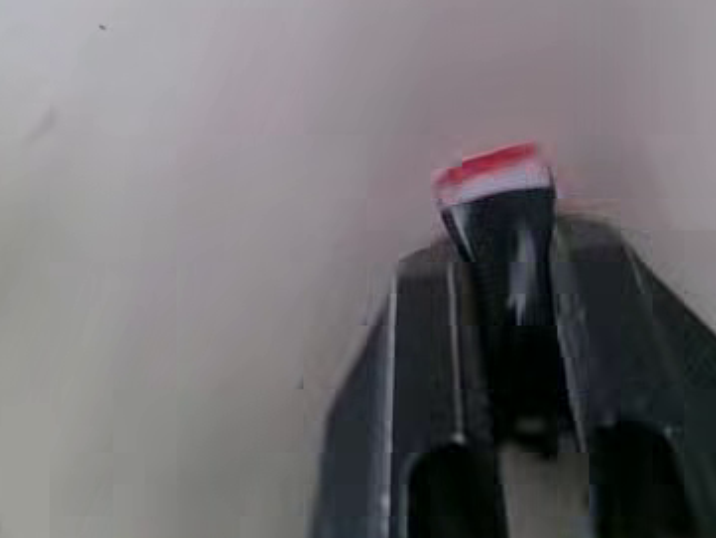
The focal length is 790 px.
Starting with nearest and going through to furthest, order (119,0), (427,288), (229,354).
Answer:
1. (427,288)
2. (229,354)
3. (119,0)

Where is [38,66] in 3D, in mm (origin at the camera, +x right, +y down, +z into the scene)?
(-50, -32, 124)

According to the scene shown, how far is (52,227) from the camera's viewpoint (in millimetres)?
114

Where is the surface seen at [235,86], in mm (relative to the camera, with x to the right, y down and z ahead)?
(-18, -27, 118)

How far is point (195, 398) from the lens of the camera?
10.3 centimetres

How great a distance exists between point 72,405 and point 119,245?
2.2 cm

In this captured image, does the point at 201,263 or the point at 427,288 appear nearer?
the point at 427,288

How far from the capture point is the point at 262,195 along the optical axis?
0.364 feet

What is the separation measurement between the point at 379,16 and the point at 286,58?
1.5 centimetres

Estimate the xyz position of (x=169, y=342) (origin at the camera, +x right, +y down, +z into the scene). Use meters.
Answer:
(-0.025, 0.010, 0.106)

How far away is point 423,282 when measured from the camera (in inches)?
3.34

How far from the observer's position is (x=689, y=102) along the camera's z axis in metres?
0.107

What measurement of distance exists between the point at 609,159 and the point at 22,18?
0.095 meters

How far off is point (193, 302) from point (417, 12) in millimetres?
54

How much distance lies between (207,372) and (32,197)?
38 millimetres

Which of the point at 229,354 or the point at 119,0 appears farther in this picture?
the point at 119,0

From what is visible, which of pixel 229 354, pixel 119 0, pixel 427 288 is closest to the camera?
pixel 427 288

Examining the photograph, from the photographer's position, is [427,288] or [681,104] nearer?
[427,288]

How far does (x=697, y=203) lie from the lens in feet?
0.335

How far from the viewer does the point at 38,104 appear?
122 millimetres

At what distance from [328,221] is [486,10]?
0.041 metres

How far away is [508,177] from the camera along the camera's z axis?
0.294 ft

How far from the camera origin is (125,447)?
4.05 inches
